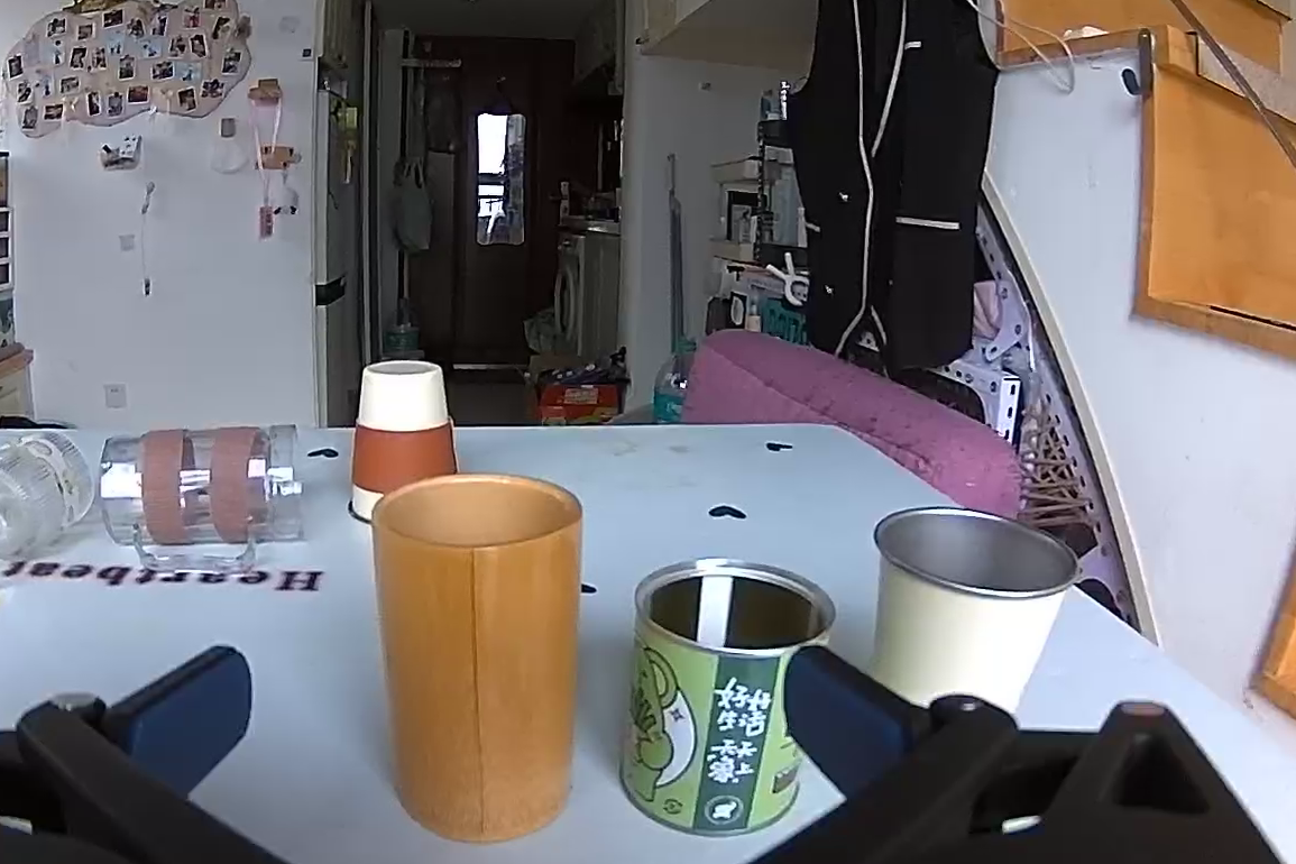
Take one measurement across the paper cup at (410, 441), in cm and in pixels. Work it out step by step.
Physical size ~ 6.7 cm
Edges: (354, 439), (452, 443)
Size in pixels = sqrt((452 - 354)**2 + (443 - 439)**2) = 98 px
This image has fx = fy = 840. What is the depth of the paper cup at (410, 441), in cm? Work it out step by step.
Depth = focal length * physical size / size in pixels = 840 * 6.7 / 98 = 57.4 cm
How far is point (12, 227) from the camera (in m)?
2.417
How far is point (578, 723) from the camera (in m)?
0.352
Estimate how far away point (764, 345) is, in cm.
120.6
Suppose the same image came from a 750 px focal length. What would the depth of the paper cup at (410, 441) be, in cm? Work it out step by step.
Depth = focal length * physical size / size in pixels = 750 * 6.7 / 98 = 51.3 cm
